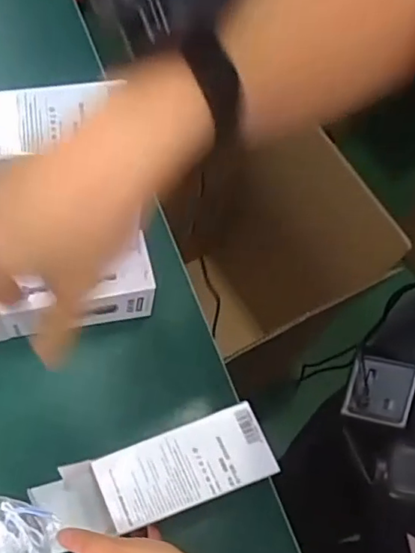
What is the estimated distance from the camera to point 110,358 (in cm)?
61.7

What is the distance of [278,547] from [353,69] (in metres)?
0.439

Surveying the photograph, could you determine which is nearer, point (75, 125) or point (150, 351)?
point (75, 125)

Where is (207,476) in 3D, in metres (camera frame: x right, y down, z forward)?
(0.001, 0.186, 0.498)

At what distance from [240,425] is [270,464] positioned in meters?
0.045

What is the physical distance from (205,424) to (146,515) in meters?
0.103

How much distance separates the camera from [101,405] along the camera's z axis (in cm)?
60.5

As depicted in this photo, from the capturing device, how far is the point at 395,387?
1.470 feet

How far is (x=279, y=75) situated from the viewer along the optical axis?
1.136ft

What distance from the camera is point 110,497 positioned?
47.5 centimetres

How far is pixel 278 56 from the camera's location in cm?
34.2

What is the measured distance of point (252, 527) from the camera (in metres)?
0.563

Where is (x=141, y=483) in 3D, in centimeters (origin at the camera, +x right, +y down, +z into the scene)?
(-5.9, 19.2, 48.4)

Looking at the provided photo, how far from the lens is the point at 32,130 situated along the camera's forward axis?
0.468 m

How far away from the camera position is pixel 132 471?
48.8cm

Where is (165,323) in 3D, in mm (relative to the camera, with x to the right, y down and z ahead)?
(-51, 56, 638)

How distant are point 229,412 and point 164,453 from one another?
74 millimetres

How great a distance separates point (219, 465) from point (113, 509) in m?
0.107

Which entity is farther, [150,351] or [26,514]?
[150,351]

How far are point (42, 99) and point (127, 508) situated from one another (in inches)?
14.28

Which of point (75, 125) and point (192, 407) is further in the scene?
point (192, 407)
